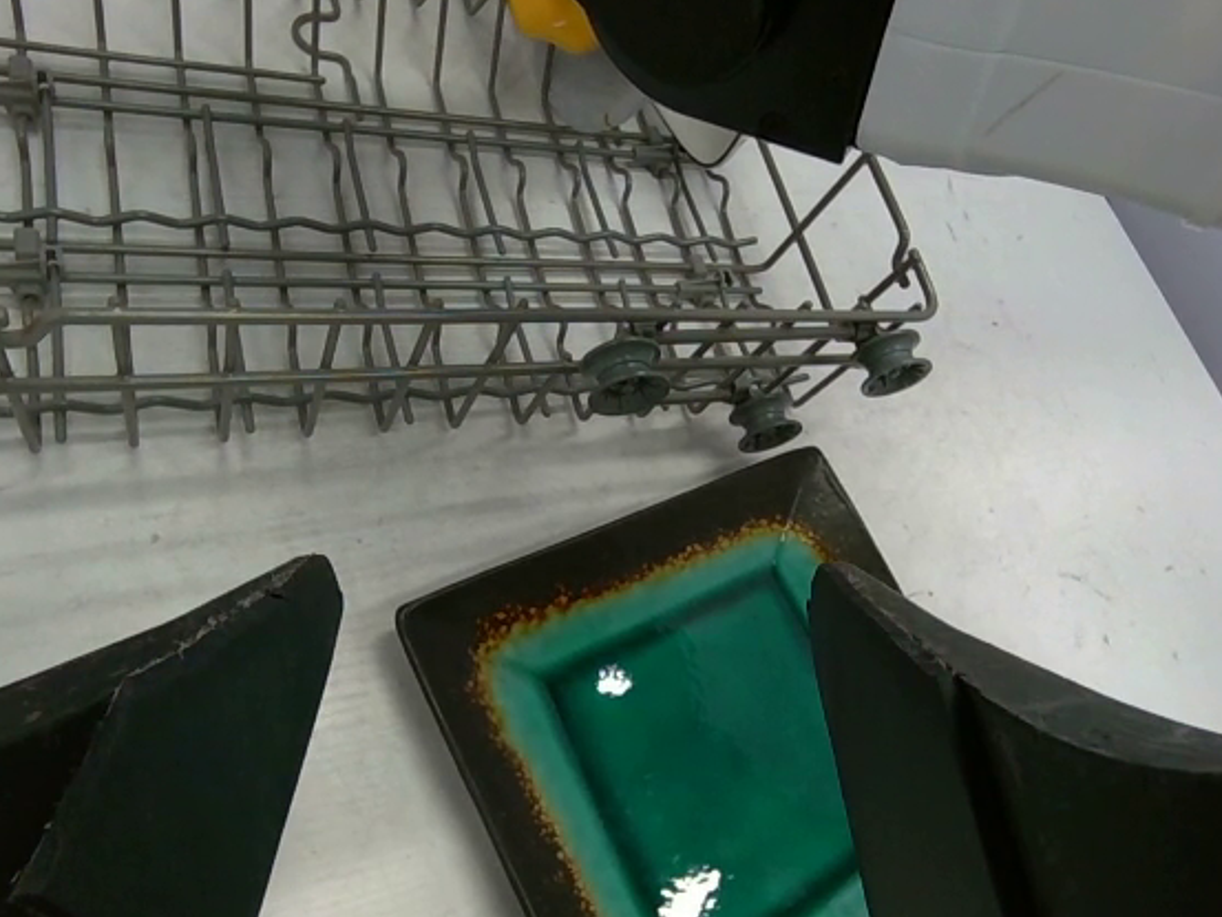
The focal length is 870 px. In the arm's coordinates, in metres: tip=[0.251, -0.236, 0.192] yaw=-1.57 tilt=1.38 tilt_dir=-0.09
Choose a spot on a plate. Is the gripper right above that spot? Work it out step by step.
Plate: at (619, 683)
Spot straight below the gripper: (371, 755)
Error right in the image ≈ 0.087 m
Error up in the image ≈ 0.030 m
Image right, in the arm's axes = (cos(yaw), sin(yaw)) = (cos(-1.57), sin(-1.57)) = (0.001, -1.000)
Image up, in the arm's axes = (-sin(yaw), cos(yaw)) = (1.000, 0.001)
Move = error right × image right + error up × image up = 0.087 × (0.001, -1.000) + 0.030 × (1.000, 0.001) = (0.030, -0.087) m
New position = tip + move = (0.251, -0.236) + (0.030, -0.087) = (0.281, -0.323) m
Length of the move = √(0.030² + (-0.087)²) = 0.092 m
Lined up (within 0.02 m)? 0.092 ≥ 0.02, so no
